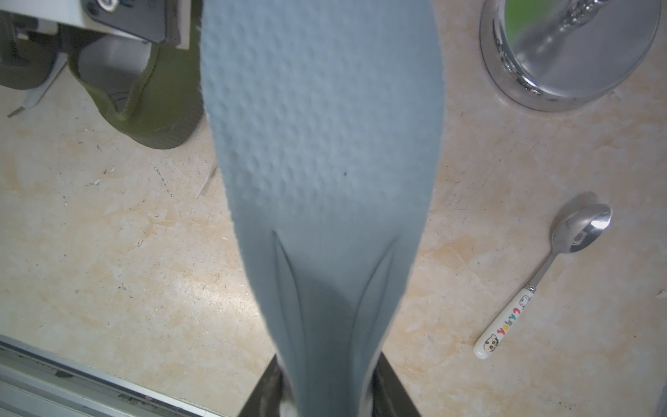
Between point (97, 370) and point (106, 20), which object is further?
point (97, 370)

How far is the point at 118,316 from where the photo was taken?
0.260 m

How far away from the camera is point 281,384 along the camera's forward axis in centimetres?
7.8

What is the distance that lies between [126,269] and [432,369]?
1.139ft

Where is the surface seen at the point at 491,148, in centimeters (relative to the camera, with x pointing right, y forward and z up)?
(16.4, 23.6, 6.6)

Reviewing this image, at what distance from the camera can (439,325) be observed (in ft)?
0.808

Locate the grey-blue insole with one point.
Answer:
(324,144)

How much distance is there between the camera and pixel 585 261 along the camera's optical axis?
238 millimetres

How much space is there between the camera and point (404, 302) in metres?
0.245

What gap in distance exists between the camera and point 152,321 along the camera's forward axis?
0.849ft

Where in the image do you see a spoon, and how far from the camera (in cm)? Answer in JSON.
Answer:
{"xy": [542, 274], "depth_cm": 23.7}

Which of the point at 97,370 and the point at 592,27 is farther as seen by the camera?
the point at 97,370

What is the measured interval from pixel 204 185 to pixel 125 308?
0.513 ft

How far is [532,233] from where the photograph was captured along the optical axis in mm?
239

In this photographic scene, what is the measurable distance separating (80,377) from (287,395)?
0.353 metres

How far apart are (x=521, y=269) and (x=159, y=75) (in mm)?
371

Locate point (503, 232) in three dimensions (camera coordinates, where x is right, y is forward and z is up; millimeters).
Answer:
(178, 240, -13)

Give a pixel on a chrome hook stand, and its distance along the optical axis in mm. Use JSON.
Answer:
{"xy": [570, 53], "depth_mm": 208}

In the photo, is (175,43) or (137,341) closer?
(175,43)

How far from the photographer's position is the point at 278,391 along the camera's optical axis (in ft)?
0.239
